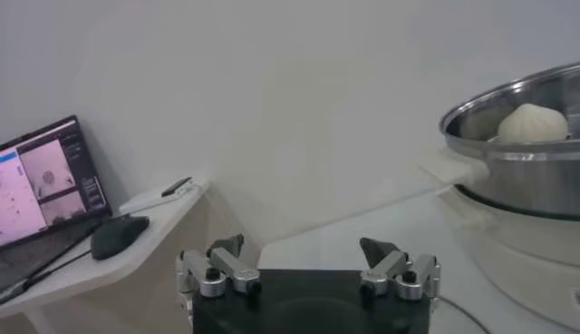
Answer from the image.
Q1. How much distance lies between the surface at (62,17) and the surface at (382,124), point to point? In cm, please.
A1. Around 73.0 centimeters

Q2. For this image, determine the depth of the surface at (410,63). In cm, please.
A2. Around 61.3 centimeters

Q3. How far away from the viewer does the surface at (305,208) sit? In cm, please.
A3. Around 71.6 centimeters

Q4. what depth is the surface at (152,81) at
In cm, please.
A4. Around 65.9 centimeters

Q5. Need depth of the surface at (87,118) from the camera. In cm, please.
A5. Around 69.4 centimeters

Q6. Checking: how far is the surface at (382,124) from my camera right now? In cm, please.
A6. Around 65.0 centimeters

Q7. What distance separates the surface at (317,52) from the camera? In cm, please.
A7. Around 61.8 centimeters

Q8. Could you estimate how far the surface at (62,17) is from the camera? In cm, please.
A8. Around 63.4 centimeters

